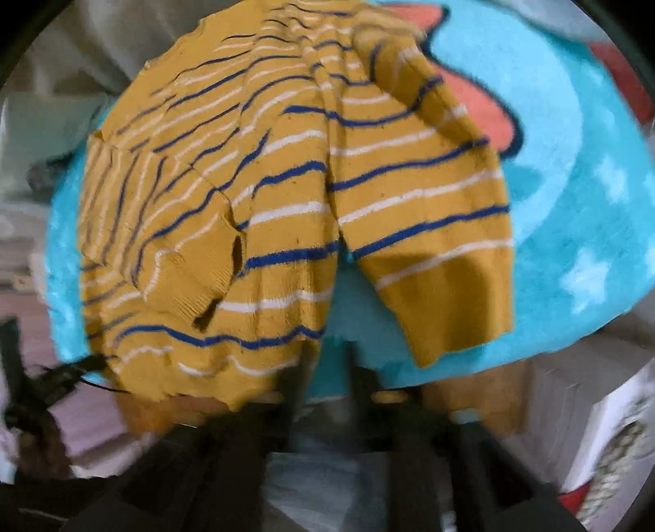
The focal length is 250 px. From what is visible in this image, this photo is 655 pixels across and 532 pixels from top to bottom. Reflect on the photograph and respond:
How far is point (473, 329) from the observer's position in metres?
0.11

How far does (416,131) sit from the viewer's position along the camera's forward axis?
0.12 meters

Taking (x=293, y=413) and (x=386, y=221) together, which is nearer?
(x=293, y=413)

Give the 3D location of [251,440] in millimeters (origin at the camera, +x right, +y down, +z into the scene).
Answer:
(-21, 46, 60)

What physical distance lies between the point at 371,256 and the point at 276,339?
0.06 meters

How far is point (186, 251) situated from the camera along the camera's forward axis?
5.82 inches

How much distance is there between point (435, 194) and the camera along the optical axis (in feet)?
0.38

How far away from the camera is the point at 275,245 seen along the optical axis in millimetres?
116

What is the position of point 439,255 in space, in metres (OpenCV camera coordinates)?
(0.056, -0.013, 0.112)

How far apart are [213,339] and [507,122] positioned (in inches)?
9.37

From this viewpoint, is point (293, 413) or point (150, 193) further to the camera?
point (150, 193)

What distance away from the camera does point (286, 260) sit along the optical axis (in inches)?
4.52

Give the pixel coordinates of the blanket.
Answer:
[573, 245]

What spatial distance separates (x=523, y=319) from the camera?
0.11 metres

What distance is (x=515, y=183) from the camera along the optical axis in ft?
0.37

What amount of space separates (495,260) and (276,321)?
0.11m

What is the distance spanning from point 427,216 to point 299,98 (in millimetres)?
99

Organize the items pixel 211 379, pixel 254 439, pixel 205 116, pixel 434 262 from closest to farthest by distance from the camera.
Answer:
pixel 254 439 < pixel 434 262 < pixel 211 379 < pixel 205 116
